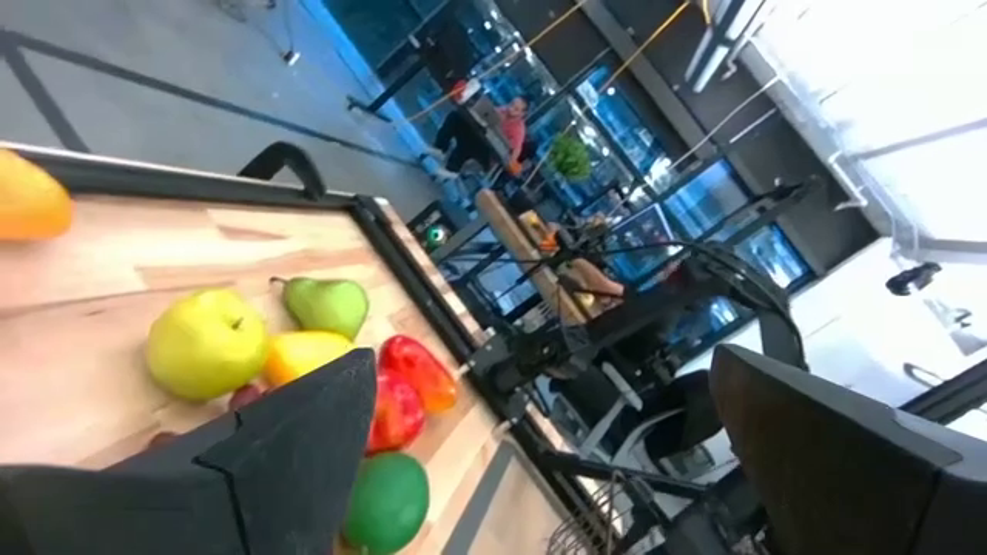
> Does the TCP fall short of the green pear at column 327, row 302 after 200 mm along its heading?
yes
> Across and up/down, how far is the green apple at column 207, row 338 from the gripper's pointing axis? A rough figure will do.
21 cm to the left / 10 cm down
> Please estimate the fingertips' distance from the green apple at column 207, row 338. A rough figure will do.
31 cm
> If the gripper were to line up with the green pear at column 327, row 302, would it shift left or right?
left
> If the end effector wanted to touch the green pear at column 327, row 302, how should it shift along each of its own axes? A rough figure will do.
18 cm to the left / 14 cm down / 37 cm forward
